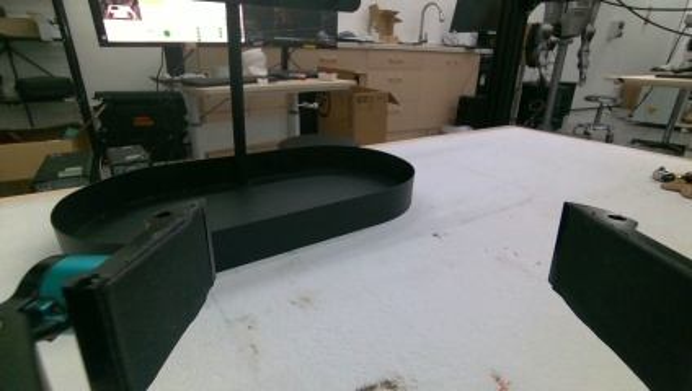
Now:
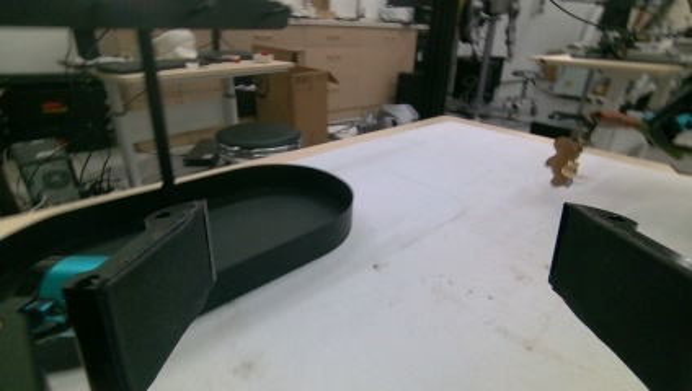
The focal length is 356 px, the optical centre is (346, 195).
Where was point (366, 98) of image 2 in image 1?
[425, 121]
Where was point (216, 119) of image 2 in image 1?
[279, 134]
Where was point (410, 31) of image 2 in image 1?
[473, 55]
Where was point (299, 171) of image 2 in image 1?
[358, 152]
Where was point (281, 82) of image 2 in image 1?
[342, 101]
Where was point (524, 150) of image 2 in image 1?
[599, 153]
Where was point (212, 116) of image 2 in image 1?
[276, 131]
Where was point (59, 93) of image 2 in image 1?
[148, 108]
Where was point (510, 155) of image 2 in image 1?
[583, 156]
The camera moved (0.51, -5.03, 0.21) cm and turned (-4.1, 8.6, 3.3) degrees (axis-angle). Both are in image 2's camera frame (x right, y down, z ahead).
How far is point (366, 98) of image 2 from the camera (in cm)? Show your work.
Match in image 1: (425, 121)
Lens distortion: small
With the camera's turn undone = (425, 121) rotated by (4.1, -8.6, -3.3) degrees = (366, 93)
Parallax in y = 93 − 98 = -5 px, too small to triangulate
Estimated depth ≈ 342.3 cm
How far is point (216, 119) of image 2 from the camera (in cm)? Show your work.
Match in image 1: (279, 134)
Lens distortion: small
With the camera's turn undone = (279, 134) rotated by (4.1, -8.6, -3.3) degrees = (216, 110)
Parallax in y = 110 − 119 = -9 px, too small to triangulate
Estimated depth ≈ 198.5 cm
